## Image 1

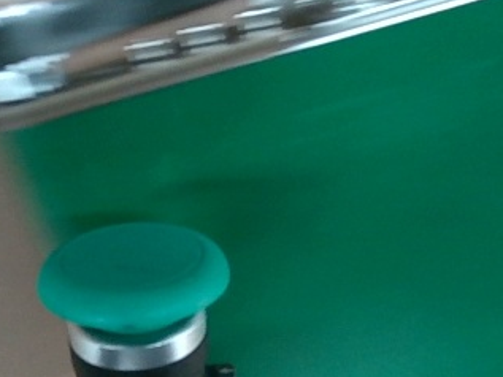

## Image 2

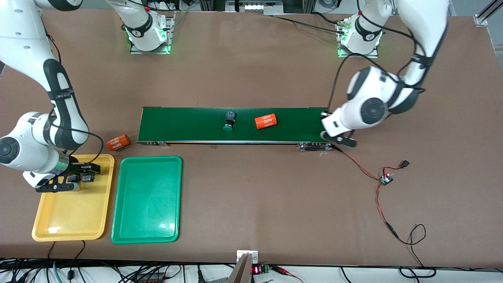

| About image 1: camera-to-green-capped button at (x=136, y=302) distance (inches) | 4.7 |
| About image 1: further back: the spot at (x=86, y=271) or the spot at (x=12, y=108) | spot at (x=12, y=108) |
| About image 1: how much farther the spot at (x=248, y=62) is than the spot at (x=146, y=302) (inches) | 1.4 |
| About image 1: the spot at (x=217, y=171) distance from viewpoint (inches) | 6.5 |
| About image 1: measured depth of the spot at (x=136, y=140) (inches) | 6.2 |
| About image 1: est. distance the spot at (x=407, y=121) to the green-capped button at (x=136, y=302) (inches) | 3.6 |
